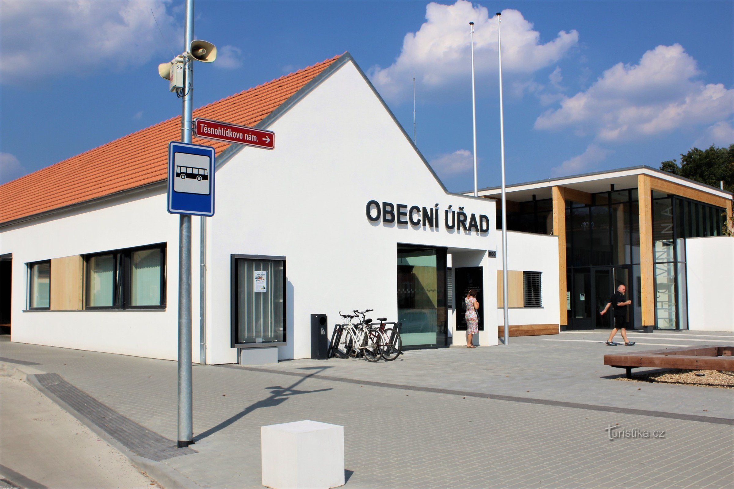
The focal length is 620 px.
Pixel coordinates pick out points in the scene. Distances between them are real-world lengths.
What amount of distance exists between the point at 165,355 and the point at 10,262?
12980 millimetres

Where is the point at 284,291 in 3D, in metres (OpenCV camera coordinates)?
(-1.86, 1.06, 13.92)

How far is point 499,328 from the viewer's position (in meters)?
24.8

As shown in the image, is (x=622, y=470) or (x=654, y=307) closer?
(x=622, y=470)

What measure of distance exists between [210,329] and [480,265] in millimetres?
9843

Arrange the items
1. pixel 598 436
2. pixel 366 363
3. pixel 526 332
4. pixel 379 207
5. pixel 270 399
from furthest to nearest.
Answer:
pixel 526 332 > pixel 379 207 > pixel 366 363 > pixel 270 399 > pixel 598 436

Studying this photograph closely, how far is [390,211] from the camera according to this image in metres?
17.1

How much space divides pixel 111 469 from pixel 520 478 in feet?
12.4

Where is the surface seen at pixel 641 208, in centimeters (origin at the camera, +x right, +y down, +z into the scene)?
(1200, -158, 2700)

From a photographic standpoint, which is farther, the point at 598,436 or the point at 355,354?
the point at 355,354

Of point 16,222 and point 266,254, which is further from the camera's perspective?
point 16,222

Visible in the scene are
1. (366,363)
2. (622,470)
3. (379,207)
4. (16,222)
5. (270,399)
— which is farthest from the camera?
(16,222)

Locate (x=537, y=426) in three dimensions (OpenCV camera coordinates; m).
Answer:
(1.99, 2.13, 7.23)

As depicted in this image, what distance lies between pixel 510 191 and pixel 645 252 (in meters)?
6.69

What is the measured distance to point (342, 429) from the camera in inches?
207

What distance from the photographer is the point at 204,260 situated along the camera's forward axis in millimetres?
13062

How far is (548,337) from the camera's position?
959 inches

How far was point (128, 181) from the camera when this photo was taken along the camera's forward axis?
16.0 meters

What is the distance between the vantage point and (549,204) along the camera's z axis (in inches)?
1204

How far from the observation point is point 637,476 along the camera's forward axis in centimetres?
522

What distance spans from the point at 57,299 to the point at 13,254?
4036 millimetres

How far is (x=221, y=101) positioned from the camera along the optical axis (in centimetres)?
1877

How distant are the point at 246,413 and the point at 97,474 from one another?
2.47 metres
